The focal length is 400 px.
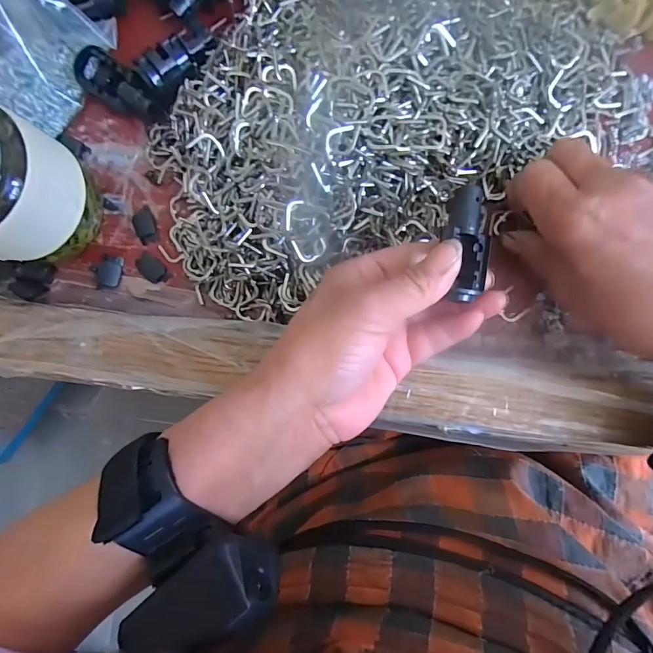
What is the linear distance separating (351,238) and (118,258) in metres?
0.155

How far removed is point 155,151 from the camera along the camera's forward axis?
0.266 meters

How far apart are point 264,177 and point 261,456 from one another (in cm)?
14.3

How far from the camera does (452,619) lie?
214 mm

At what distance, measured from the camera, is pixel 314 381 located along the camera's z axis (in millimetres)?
160

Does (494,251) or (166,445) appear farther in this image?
(494,251)

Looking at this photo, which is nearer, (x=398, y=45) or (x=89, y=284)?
(x=398, y=45)

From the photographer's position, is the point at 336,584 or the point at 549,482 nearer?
the point at 336,584

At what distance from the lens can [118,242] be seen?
0.878 ft

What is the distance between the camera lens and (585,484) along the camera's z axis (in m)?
0.308

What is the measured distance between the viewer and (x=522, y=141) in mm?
228

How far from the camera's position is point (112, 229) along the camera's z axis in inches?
10.58

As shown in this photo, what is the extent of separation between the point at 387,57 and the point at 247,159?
3.52 inches

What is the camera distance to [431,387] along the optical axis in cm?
22.4

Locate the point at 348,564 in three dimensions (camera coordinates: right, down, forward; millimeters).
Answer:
(13, 144, 243)

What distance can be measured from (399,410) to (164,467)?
4.88 inches

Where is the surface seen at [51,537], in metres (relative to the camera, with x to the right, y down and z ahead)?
(-0.120, 0.092, 0.175)

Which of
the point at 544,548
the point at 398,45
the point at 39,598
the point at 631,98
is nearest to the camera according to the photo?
the point at 39,598

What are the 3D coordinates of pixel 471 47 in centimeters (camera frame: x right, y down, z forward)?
(7.6, -14.8, 21.2)

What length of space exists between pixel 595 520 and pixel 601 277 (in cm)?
20.0

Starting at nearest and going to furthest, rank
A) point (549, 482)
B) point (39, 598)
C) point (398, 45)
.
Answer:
point (39, 598)
point (398, 45)
point (549, 482)

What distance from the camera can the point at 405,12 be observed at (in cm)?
21.0

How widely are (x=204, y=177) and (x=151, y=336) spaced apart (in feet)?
0.325
